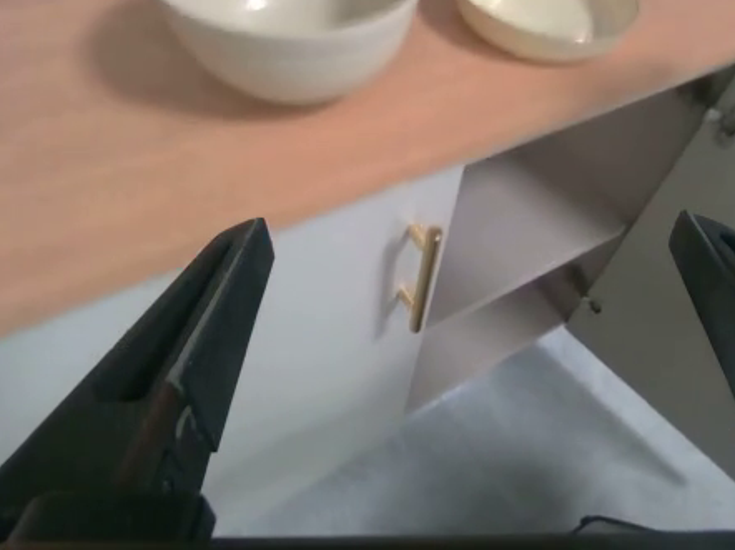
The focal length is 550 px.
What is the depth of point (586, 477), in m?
1.011
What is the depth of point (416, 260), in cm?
44.9
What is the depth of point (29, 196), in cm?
26.9
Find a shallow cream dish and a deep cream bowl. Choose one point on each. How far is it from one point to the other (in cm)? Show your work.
Shallow cream dish: pixel (547, 0), depth ≈ 44.7 cm
Deep cream bowl: pixel (281, 17), depth ≈ 36.2 cm
Difference in the image plane ≈ 20.2 cm
Depth difference = 44.7 - 36.2 = 8.5 cm
Straight-line distance = √(difference in the image plane² + depth difference²) = √(20.2² + 8.5²) = 21.9 cm
